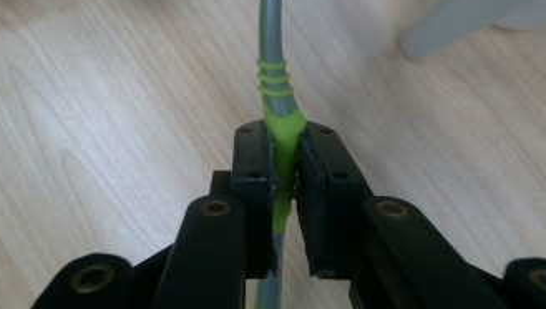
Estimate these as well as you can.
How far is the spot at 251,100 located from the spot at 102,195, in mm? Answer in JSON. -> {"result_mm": 84}
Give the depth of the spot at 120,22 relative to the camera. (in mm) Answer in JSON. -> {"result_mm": 168}
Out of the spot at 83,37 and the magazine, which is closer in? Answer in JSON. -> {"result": null}
